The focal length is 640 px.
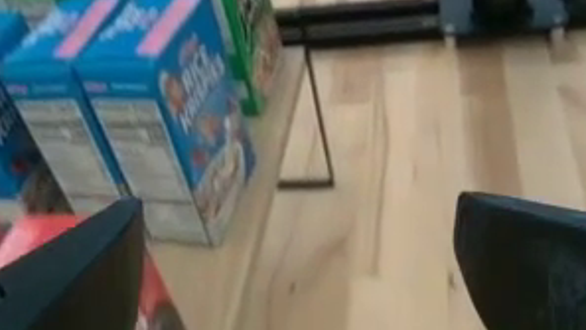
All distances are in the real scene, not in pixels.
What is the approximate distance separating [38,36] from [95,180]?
8.2cm

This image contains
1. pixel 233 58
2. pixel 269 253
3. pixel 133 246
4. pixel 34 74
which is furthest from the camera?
pixel 269 253

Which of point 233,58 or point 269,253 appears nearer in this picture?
point 233,58

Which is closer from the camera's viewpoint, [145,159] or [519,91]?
[145,159]

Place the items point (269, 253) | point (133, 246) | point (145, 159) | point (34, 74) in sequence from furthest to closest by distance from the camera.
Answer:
point (269, 253) > point (145, 159) > point (34, 74) > point (133, 246)

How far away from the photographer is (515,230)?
0.291 feet

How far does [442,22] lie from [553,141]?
19.9cm

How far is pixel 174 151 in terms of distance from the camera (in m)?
0.31

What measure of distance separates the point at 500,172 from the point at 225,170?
0.30 meters

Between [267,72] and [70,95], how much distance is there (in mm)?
174

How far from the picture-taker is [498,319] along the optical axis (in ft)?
0.32

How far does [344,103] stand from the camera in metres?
0.68

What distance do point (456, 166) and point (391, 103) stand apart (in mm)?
114

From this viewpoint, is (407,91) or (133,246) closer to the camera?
(133,246)

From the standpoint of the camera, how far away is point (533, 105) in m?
0.62

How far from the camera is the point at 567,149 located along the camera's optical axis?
0.57 metres

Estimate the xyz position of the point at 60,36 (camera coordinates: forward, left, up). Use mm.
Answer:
(308, 117, 64)

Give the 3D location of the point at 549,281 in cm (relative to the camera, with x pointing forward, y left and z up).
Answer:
(8.2, -3.1, -1.4)

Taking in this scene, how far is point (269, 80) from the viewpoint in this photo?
449mm

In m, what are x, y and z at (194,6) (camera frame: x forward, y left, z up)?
(0.307, 0.049, 0.078)

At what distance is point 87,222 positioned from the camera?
0.09 meters

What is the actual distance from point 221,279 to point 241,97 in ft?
0.45

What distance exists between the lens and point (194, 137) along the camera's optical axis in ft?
1.03
